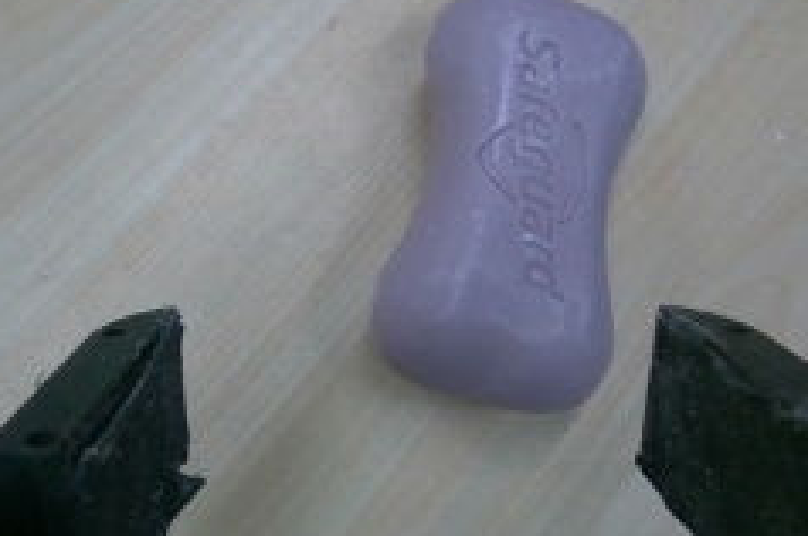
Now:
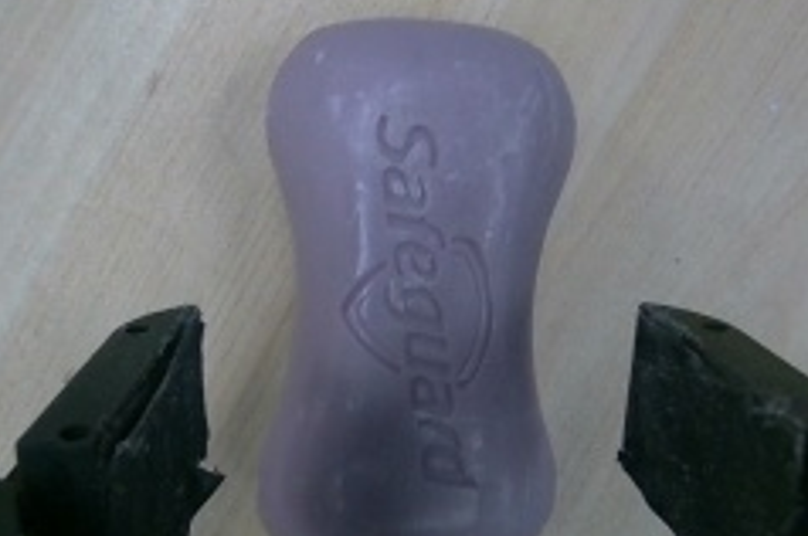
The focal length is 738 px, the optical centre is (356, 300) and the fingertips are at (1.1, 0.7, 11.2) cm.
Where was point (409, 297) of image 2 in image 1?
[528, 151]
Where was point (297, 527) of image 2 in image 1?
[415, 312]
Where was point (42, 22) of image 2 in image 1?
out of view
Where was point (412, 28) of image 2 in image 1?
out of view
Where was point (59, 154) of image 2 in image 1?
[252, 54]
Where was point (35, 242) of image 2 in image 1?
[218, 110]
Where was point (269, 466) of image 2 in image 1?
[393, 272]
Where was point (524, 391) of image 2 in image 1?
[603, 248]
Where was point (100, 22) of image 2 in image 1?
out of view
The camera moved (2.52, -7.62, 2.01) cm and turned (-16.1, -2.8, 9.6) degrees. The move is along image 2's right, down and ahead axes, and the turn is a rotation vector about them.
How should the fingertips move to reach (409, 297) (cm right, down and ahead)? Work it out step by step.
Match in image 1: (528, 151)
Lens distortion: small
With the camera's turn undone = (528, 151) rotated by (16.1, 2.8, -9.6) degrees = (538, -122)
Shift in y = -122 − 297 = -419 px
Pixels from centre = -122 − 300 = -422 px
Depth = (focal length × move down − pixels from centre × move ahead) / shift = (738 × (-7.62) − (-422) × 2.01) / (-419) = (-5623.56 − (-848.22)) / (-419) = -4775.34 / (-419) = 11.4 cm
Right of the camera = (x − centre x) × depth / focal length = (409 − 356) × 11.4 / 738 = 0.8 cm
Down from the camera = (y − centre y) × depth / focal length = (297 − 300) × 11.4 / 738 = 0.0 cm
Offset = (right, down, depth) − fingertips = (0.8, 0.0, 11.4) − (1.1, 0.7, 11.2) = (-0.3, -0.7, 0.2) cm
Is that point where the fingertips would close? yes
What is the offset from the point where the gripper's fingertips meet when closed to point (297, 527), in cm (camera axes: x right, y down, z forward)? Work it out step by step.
Match in image 1: (415, 312)
Lens distortion: small
With the camera's turn undone = (415, 312) rotated by (16.1, 2.8, -9.6) degrees = (438, 87)
Shift in y = 87 − 527 = -440 px
Pixels from centre = 87 − 300 = -213 px
Depth = (focal length × move down − pixels from centre × move ahead) / shift = (738 × (-7.62) − (-213) × 2.01) / (-440) = (-5623.56 − (-428.13)) / (-440) = -5195.43 / (-440) = 11.8 cm
Right of the camera = (x − centre x) × depth / focal length = (297 − 356) × 11.8 / 738 = -0.9 cm
Down from the camera = (y − centre y) × depth / focal length = (527 − 300) × 11.8 / 738 = 3.6 cm
Offset = (right, down, depth) − fingertips = (-0.9, 3.6, 11.8) − (1.1, 0.7, 11.2) = (-2.0, 2.9, 0.6) cm
Is that point where the fingertips would close? no
